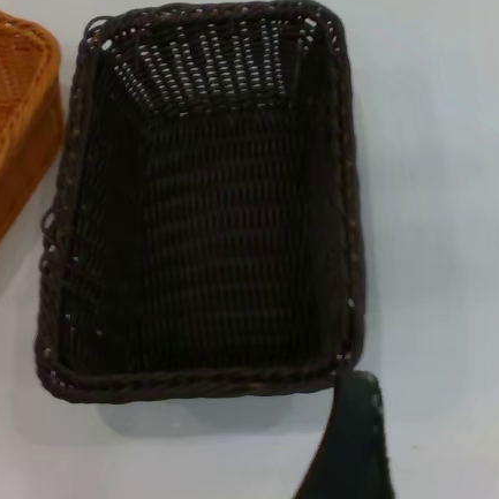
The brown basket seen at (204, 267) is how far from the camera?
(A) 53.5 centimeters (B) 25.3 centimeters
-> A
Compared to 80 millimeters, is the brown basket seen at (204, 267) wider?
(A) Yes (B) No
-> A
